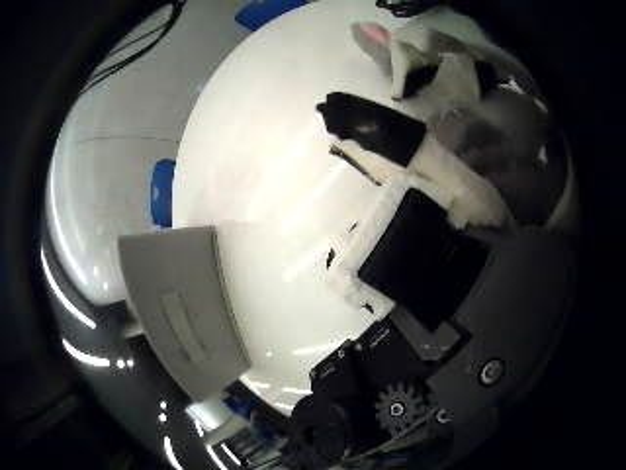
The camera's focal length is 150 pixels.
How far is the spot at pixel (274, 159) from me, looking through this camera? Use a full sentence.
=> The photo places the spot at pixel (274, 159) at a depth of 141 mm.
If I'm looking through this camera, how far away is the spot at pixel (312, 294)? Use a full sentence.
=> From where the picture was taken, the spot at pixel (312, 294) is about 135 mm away.
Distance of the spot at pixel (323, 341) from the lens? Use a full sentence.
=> The distance between the lens and the spot at pixel (323, 341) is 135 mm.
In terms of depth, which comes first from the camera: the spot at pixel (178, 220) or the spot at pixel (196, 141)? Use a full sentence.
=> The nearer to the camera, of the spot at pixel (178, 220) and the spot at pixel (196, 141), is the spot at pixel (196, 141).
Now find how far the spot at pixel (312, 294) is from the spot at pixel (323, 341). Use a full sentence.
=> The Euclidean distance from the spot at pixel (323, 341) to the spot at pixel (312, 294) measures 59 mm.
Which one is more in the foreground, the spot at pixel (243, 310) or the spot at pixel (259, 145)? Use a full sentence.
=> When the spot at pixel (243, 310) and the spot at pixel (259, 145) are compared by distance to the camera, the closer is the spot at pixel (259, 145).
